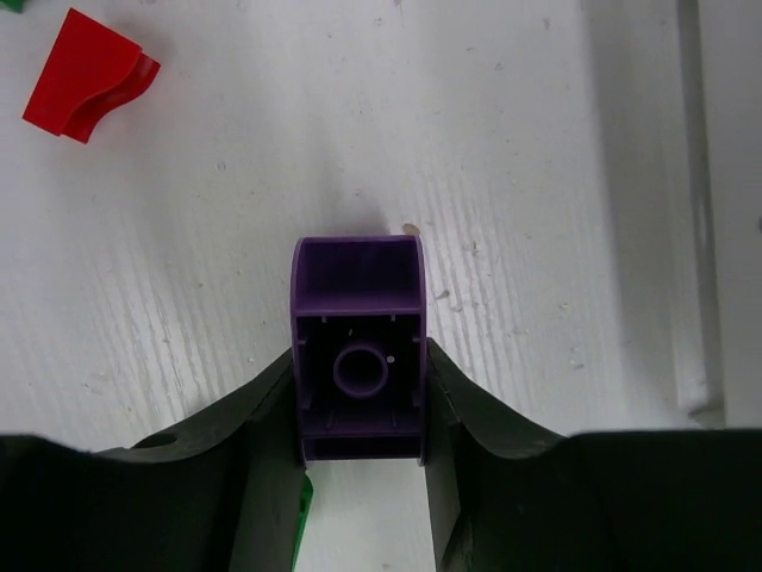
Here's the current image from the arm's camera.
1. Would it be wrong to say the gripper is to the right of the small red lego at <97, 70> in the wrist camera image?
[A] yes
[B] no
B
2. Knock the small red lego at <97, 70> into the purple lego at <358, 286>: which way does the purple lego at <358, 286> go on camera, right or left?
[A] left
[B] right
B
